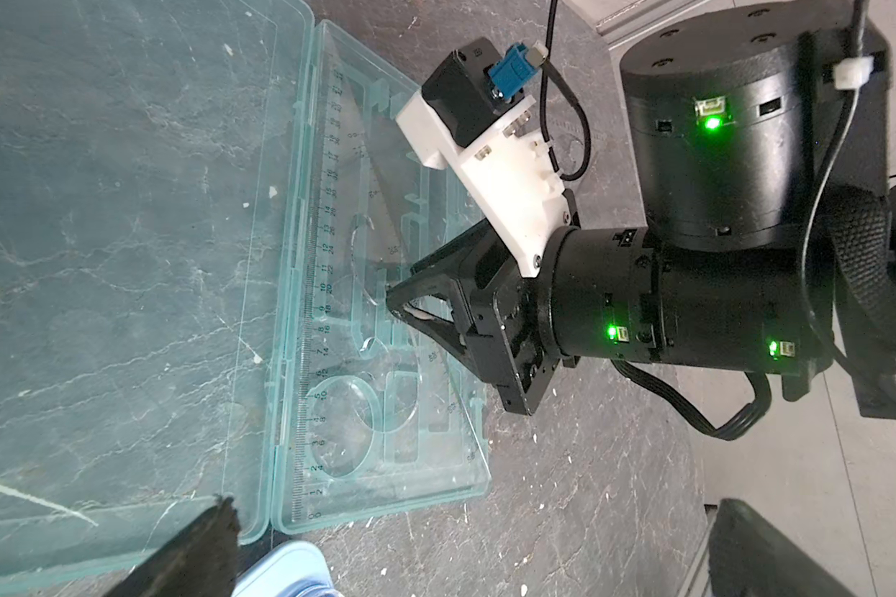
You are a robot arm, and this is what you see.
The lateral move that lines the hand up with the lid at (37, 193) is 15 centimetres to the left.
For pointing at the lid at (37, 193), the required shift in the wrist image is up.
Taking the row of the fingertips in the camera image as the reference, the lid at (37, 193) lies above it.
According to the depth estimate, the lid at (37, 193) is 17 centimetres from the camera.
